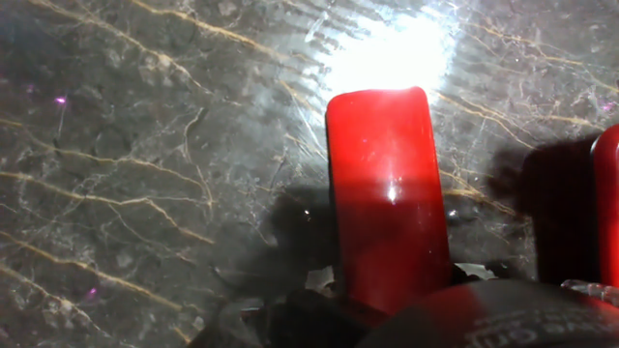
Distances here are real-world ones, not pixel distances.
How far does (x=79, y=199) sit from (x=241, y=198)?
0.295 ft

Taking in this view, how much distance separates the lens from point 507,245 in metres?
0.231

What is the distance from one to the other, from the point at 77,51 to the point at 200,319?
0.160m

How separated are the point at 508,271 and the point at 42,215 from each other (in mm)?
255

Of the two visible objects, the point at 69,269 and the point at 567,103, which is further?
the point at 69,269

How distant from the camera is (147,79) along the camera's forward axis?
23.6cm

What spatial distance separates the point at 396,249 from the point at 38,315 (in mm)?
209

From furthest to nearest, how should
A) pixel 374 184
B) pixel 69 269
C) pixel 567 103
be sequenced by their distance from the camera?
pixel 69 269 > pixel 567 103 > pixel 374 184

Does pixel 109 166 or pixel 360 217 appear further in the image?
pixel 109 166

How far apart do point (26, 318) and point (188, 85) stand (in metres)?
0.162

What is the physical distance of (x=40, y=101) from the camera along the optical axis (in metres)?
0.240

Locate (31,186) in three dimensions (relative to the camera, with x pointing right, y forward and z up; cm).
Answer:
(-15.8, 24.3, -0.5)

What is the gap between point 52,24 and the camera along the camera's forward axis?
9.31 inches

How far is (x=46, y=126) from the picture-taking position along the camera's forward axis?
0.241 metres

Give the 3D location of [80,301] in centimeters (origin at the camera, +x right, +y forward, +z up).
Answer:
(-13.2, 24.6, -7.0)

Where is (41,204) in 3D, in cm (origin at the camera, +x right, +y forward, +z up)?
(-15.2, 24.4, -1.5)

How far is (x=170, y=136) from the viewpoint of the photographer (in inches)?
9.33

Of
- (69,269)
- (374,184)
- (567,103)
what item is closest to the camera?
(374,184)

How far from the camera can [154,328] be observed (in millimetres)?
245

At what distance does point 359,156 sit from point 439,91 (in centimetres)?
6.9

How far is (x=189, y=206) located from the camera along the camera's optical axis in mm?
239

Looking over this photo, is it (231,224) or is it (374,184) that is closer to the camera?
(374,184)

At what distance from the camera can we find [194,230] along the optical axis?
24.0 cm
